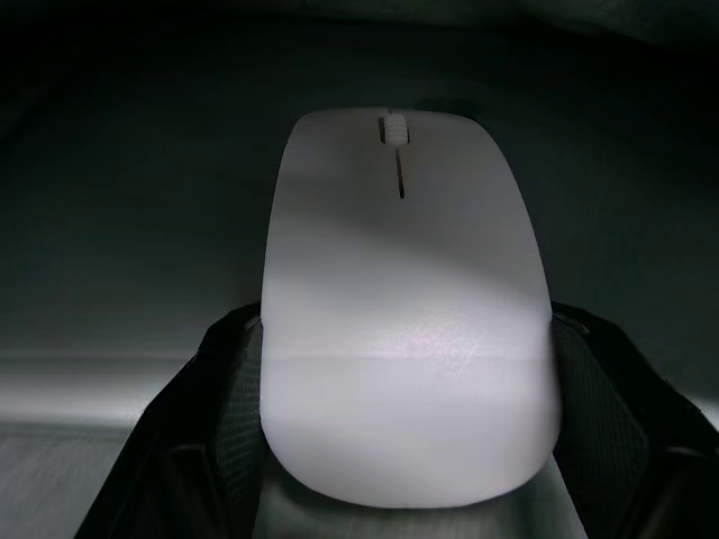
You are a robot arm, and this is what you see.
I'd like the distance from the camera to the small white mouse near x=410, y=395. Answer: 75 millimeters
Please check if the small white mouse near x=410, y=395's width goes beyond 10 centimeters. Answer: nope
